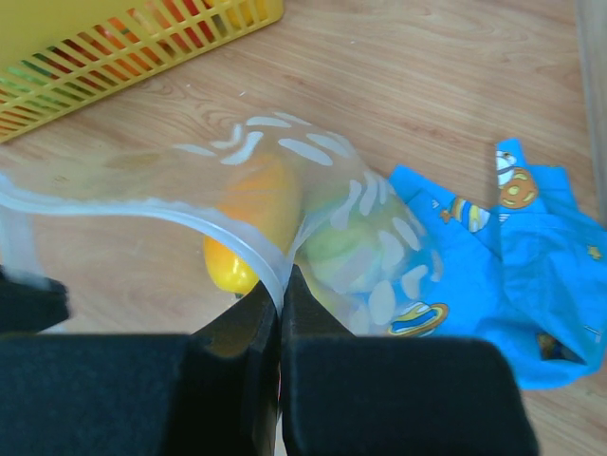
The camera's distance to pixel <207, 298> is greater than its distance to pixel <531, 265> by 9.7cm.
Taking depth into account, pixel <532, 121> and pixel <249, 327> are 36.6cm apart.
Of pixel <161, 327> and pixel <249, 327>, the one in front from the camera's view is pixel <249, 327>.
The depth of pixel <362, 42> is 37.8cm.
